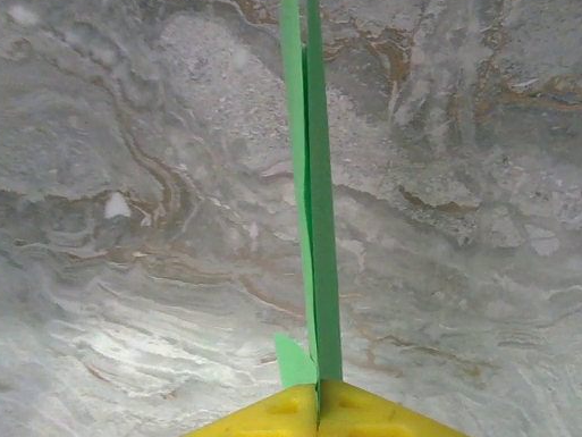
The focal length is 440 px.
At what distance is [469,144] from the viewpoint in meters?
0.218

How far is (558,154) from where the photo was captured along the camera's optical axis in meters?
0.202

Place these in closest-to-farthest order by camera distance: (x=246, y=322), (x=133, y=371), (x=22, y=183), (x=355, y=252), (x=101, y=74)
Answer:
(x=355, y=252)
(x=246, y=322)
(x=133, y=371)
(x=101, y=74)
(x=22, y=183)

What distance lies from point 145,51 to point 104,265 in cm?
14.6

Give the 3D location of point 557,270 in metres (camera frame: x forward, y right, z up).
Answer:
(0.197, 0.124, -0.024)

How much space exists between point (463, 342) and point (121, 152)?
243 mm

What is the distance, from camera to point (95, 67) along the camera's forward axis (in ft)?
1.054

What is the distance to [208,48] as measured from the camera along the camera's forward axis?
0.934 feet

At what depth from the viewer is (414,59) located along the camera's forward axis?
0.232 meters

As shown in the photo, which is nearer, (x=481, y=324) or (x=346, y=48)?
(x=481, y=324)

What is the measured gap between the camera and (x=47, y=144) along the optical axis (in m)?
0.334

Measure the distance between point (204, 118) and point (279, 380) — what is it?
16.4cm

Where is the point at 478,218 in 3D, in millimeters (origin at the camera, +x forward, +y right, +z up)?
(213, 92, 0)

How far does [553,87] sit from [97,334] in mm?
306

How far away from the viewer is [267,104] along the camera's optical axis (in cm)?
26.5

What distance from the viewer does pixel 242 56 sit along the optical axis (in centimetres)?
27.4

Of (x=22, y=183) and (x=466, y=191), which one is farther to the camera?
(x=22, y=183)
